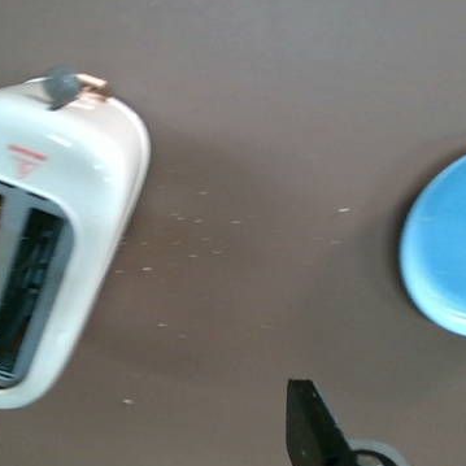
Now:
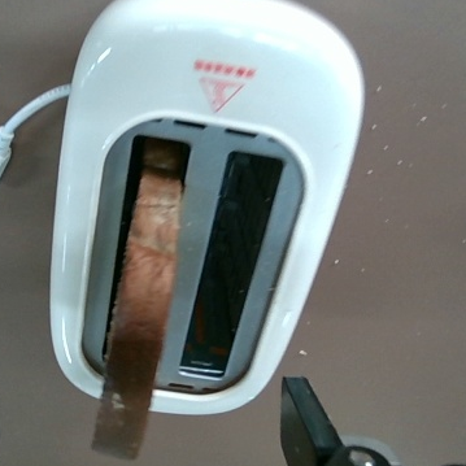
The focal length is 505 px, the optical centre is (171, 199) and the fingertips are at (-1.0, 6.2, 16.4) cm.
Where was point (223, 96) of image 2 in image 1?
[25, 170]
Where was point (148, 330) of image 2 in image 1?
out of view
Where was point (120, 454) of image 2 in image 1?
out of view
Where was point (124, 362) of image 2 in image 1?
out of view
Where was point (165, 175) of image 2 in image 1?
out of view
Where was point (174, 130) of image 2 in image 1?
out of view
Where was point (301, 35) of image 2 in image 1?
[82, 141]
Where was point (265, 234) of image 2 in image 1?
[48, 270]
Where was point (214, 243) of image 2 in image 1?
[21, 273]
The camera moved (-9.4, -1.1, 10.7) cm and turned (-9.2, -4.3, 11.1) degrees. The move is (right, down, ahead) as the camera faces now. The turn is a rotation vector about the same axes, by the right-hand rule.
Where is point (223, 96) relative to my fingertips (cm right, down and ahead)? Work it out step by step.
Match in image 1: (25, 170)
Lens distortion: small
Without the rotation = (25, 170) rotated by (9.2, 4.3, -11.1) degrees = (52, 114)
Parallax in x = 52 - 223 = -171 px
Pixels from centre = 52 - 171 = -119 px
Depth = (focal length * move right - pixels from centre * move ahead) / parallax = (505 * (-9.4) - (-119) * 10.7) / (-171) = (-4747 - (-1273.3)) / (-171) = -3473.7 / (-171) = 20.3 cm
Right of the camera = (x - centre x) * depth / focal length = (223 - 171) * 20.3 / 505 = 2.1 cm
Down from the camera = (y - centre y) * depth / focal length = (96 - 199) * 20.3 / 505 = -4.1 cm
Offset = (right, down, depth) - fingertips = (2.1, -4.1, 20.3) - (-1.0, 6.2, 16.4) = (3.1, -10.3, 3.9) cm
Between the fingers? no
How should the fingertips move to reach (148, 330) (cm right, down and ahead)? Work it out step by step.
Match in image 1: out of view, so can't triangulate
Depth by eye: about 16.9 cm
Right of the camera = (x - centre x) * depth / focal length = (148 - 171) * 16.9 / 505 = -0.8 cm
Down from the camera = (y - centre y) * depth / focal length = (330 - 199) * 16.9 / 505 = 4.4 cm
Offset = (right, down, depth) - fingertips = (-0.8, 4.4, 16.9) - (-1.0, 6.2, 16.4) = (0.2, -1.8, 0.5) cm
Between the fingers? maybe
